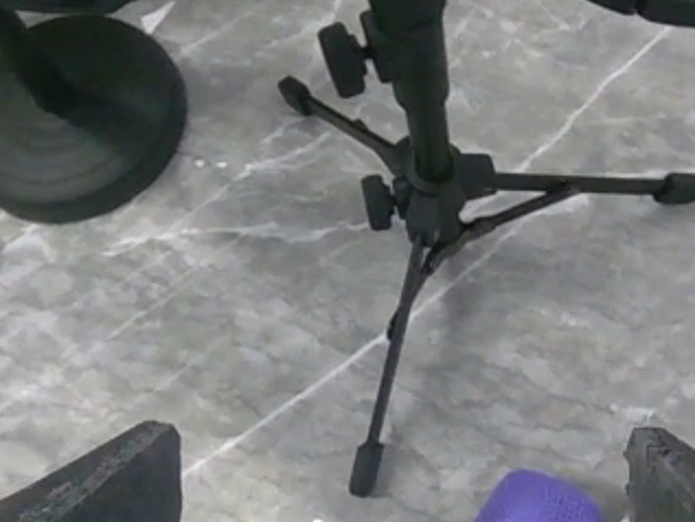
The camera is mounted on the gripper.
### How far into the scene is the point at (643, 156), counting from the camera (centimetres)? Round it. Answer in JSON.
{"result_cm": 43}

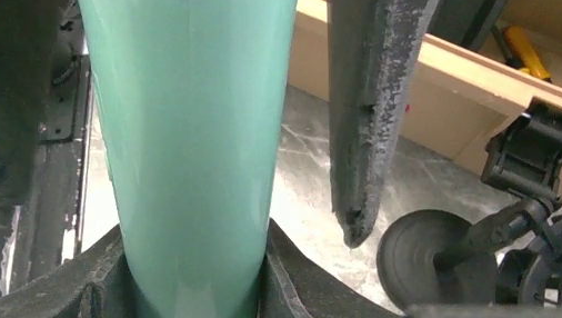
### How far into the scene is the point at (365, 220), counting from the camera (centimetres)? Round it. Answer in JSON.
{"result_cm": 9}

